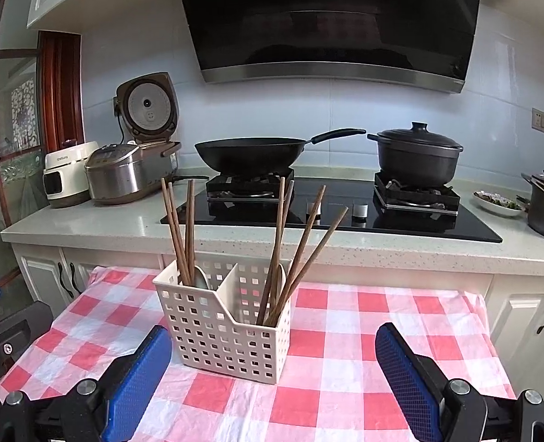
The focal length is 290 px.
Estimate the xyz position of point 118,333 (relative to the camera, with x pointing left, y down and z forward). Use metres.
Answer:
(0.266, 0.186, 0.412)

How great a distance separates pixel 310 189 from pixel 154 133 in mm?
658

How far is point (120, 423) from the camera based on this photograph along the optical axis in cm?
6.2

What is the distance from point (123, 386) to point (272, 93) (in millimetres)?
1050

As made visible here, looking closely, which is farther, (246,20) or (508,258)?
(246,20)

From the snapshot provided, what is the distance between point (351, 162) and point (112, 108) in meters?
1.079

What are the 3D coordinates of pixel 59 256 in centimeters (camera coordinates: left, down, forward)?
(64.2, 8.5, 68.5)

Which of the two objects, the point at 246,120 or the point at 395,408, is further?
the point at 246,120

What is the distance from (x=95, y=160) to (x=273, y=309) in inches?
30.76

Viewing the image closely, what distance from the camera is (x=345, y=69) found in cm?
81.7

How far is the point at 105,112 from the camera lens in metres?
1.118

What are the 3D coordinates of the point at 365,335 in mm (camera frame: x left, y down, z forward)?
(-148, 175, 403)

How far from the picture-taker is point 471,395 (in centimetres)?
5.9

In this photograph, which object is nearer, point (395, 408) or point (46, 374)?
point (395, 408)

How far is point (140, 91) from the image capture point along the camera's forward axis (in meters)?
0.926

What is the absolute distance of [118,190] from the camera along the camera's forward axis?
2.607ft

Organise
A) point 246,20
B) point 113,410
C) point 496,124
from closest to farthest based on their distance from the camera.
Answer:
point 113,410
point 246,20
point 496,124

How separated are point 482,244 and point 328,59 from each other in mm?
696

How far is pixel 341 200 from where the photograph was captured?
0.736m

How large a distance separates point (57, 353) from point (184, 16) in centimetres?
119.4

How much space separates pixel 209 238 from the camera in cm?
54.5

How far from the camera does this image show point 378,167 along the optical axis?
1006 mm

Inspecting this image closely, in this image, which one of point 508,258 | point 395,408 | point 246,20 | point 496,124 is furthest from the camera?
point 496,124
